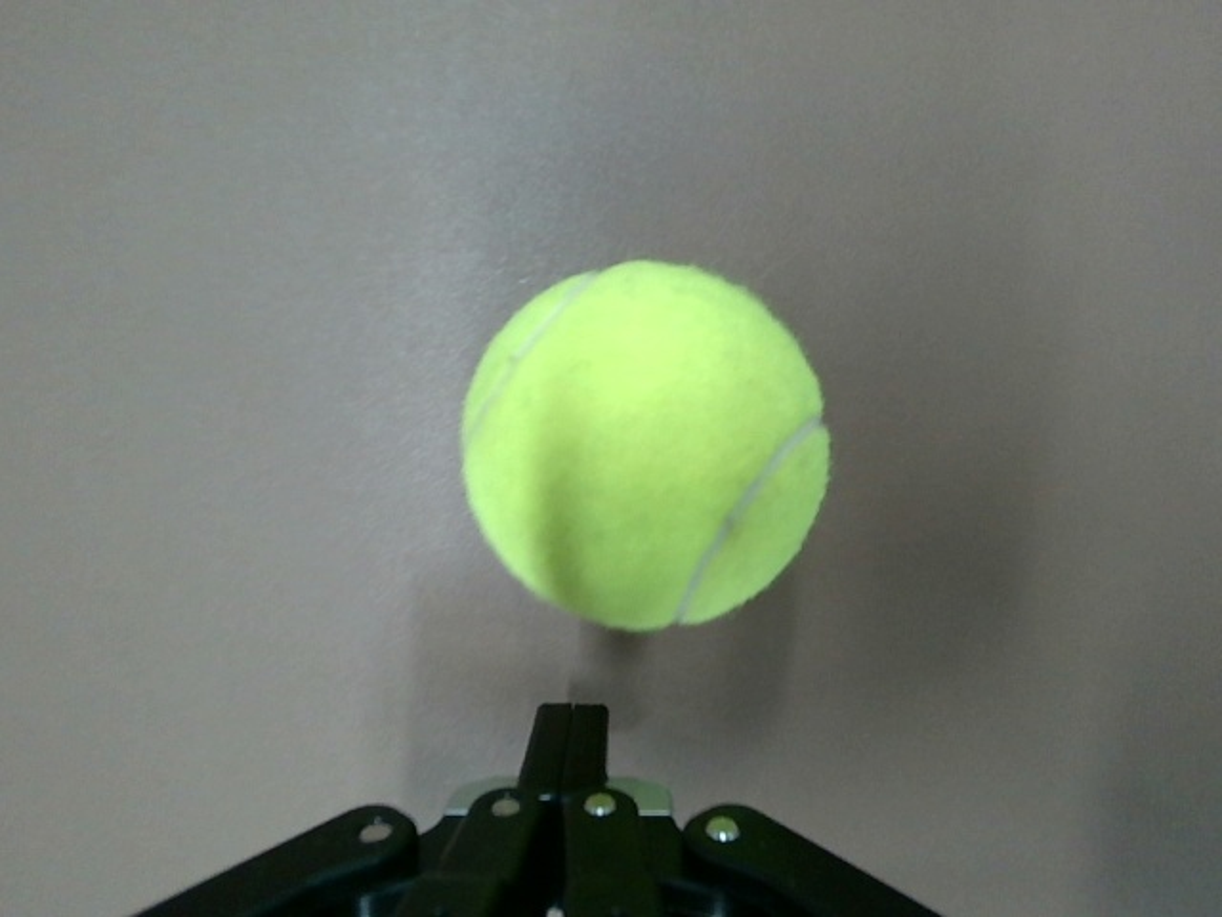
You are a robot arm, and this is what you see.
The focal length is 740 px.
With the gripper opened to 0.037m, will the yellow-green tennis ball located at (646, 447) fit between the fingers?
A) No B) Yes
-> A
